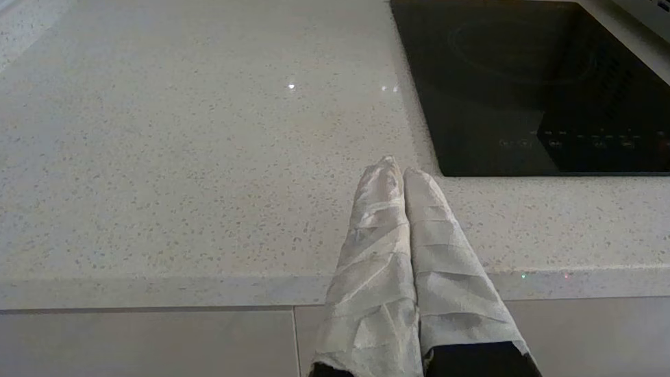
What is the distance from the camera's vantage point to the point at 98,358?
1.100 ft

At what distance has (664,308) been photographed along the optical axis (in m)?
0.34

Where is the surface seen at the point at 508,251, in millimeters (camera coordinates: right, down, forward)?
(128, 47, 320)

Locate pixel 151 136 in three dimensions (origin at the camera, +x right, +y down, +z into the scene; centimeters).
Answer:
(-16.3, -4.6, 40.5)

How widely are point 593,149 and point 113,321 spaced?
1.412 ft

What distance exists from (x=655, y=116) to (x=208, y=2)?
579 mm

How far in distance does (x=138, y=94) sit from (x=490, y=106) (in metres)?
0.36

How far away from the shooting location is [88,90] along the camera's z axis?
460 millimetres

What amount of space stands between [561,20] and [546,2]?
6.4cm

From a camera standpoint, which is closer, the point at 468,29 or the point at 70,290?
the point at 70,290

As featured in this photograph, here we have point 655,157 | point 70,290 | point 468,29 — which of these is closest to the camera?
point 70,290

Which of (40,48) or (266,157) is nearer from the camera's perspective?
(266,157)

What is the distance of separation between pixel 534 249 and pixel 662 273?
98 millimetres

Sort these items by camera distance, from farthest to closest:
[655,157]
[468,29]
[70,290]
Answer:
[468,29] → [655,157] → [70,290]

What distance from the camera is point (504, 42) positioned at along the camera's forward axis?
1.878 ft

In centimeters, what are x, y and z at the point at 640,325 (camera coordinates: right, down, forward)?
(25.3, 11.4, 35.0)

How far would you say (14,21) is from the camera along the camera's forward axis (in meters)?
0.51

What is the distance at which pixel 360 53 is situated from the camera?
1.778 feet

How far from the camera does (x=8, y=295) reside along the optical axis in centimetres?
29.7

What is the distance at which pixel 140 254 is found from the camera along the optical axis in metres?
0.31

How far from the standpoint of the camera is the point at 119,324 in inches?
12.43

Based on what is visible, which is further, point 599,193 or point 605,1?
point 605,1

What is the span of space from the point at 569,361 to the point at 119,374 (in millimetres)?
375
